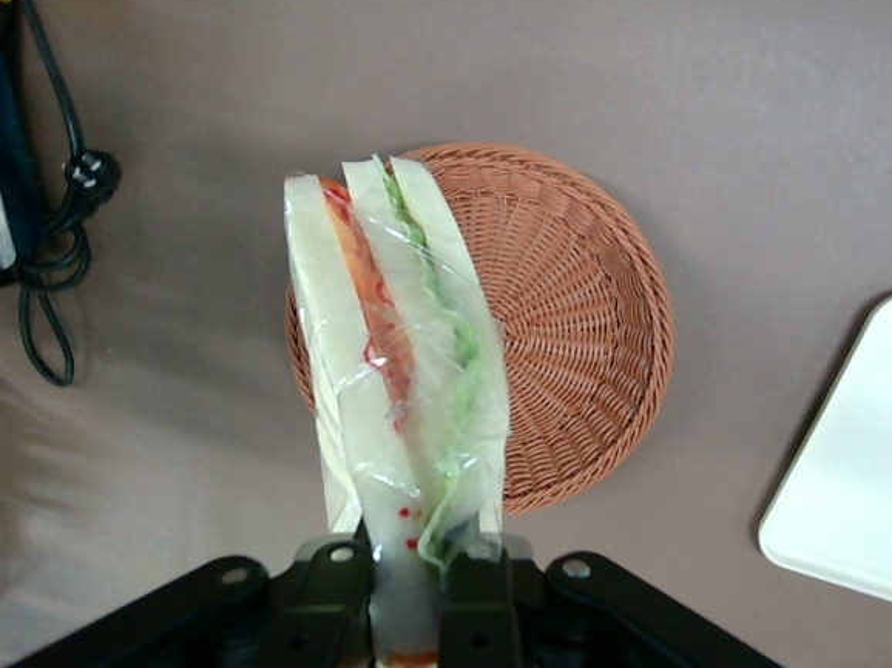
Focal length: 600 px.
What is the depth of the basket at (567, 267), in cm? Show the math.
Physical span ≈ 25.8 cm
Opposite edges: (514, 149), (607, 474)
Span in pixels = √((607 − 514)² + (474 − 149)²) = 338 px
Distance from the camera = focal length × physical span ÷ span in pixels = 600 × 25.8 ÷ 338 = 45.8 cm
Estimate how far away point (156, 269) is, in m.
0.524
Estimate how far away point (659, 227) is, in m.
0.464
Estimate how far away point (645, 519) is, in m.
0.543
